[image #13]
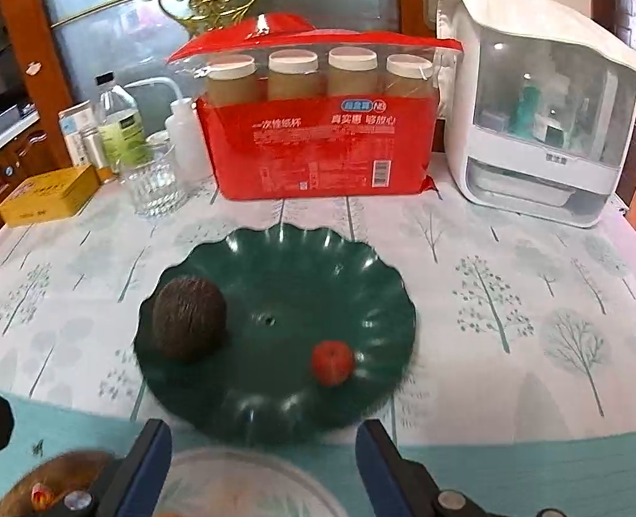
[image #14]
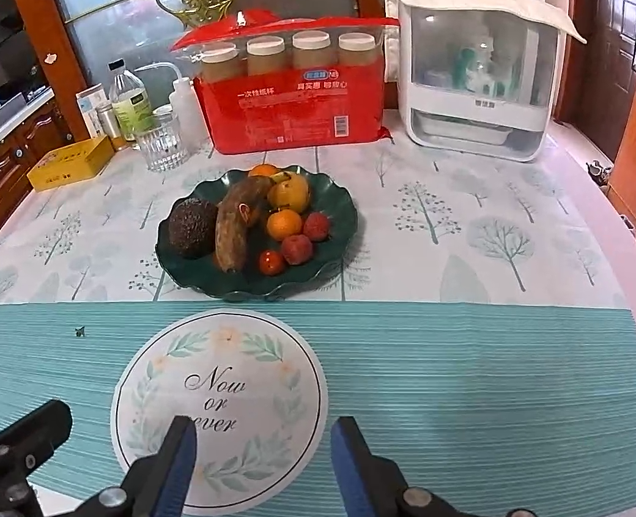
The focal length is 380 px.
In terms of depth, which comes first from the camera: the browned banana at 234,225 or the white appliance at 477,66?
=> the browned banana
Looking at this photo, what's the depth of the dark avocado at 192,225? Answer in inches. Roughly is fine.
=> about 16 inches
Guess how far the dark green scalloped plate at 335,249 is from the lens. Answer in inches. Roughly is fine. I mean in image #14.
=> about 16 inches
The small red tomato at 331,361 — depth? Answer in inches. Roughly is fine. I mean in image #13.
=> about 10 inches
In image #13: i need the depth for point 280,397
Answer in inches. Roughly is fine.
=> about 11 inches
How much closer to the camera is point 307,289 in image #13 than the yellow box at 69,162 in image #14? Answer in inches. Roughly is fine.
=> 10 inches
